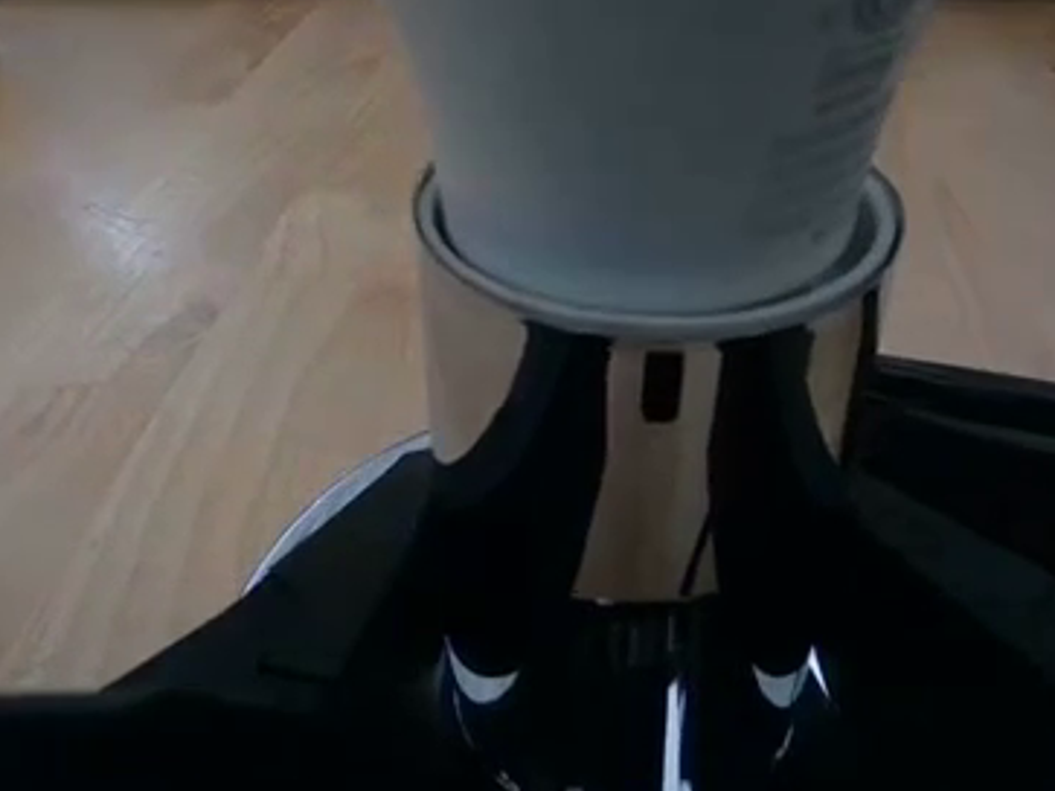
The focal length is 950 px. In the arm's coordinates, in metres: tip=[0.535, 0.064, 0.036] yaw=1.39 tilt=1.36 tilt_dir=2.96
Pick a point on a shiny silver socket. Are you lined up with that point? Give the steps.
Shiny silver socket: at (649, 426)
Spot straight below the gripper: (615, 709)
Gap right in the image ≈ -0.001 m
Gap up in the image ≈ -0.023 m (as if seen from straight overhead; perspective puts the point's pixel above the landing spot)
Image right, in the arm's axes = (cos(yaw), sin(yaw)) = (cos(1.39), sin(1.39)) = (0.180, 0.984)
Image up, in the arm's axes = (-sin(yaw), cos(yaw)) = (-0.984, 0.180)
Move = gap right * image right + gap up * image up = -0.001 * (0.180, 0.984) + (-0.023) * (-0.984, 0.180) = (0.022, -0.005) m
Goal = tip + move = (0.535, 0.064) + (0.022, -0.005) = (0.557, 0.059) m
Distance to move = sqrt(0.022^2 + (-0.005)^2) = 0.023 m
Lined up (within 0.02 m)? 0.023 >= 0.02, so no
